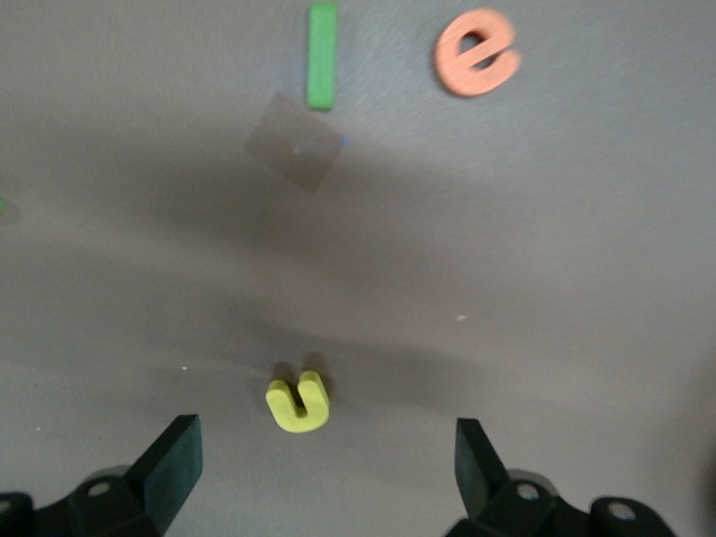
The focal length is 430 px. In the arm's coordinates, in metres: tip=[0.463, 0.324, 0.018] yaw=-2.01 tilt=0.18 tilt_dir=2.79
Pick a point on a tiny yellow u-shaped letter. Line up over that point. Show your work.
Tiny yellow u-shaped letter: at (294, 418)
Going straight down, the gripper lands at: (334, 392)
Error right in the image ≈ -0.016 m
Error up in the image ≈ -0.008 m
Image right, in the arm's axes = (cos(yaw), sin(yaw)) = (cos(-2.01), sin(-2.01)) = (-0.425, -0.905)
Image up, in the arm's axes = (-sin(yaw), cos(yaw)) = (0.905, -0.425)
Move = error right × image right + error up × image up = -0.016 × (-0.425, -0.905) + (-0.008) × (0.905, -0.425) = (0.000, 0.018) m
New position = tip + move = (0.463, 0.324) + (0.000, 0.018) = (0.463, 0.342) m
Length of the move = √(0.000² + 0.018²) = 0.018 m
Lined up before moving (within 0.02 m)? 0.018 < 0.02, so yes
